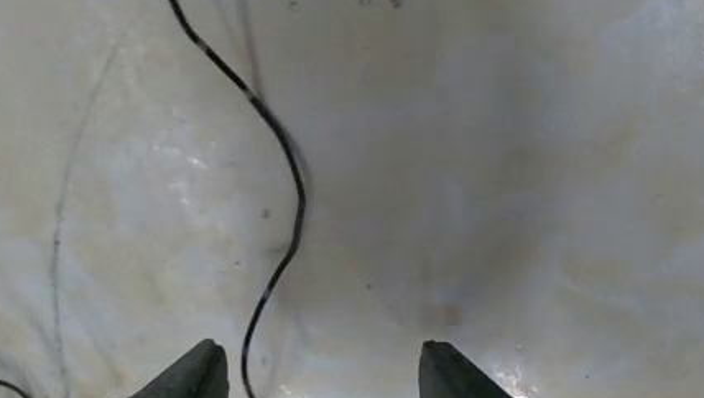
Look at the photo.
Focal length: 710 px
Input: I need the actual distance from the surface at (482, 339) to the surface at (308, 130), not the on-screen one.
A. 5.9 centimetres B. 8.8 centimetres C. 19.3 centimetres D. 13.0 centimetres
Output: A.
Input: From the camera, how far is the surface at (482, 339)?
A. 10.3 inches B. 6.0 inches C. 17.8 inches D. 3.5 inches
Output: B.
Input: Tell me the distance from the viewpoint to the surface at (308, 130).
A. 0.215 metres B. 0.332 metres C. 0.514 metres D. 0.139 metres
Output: D.
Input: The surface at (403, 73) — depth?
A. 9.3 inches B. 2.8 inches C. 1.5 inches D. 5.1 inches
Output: D.
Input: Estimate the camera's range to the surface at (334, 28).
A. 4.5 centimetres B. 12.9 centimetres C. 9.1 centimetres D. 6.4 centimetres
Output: B.
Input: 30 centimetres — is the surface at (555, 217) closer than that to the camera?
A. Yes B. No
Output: A.
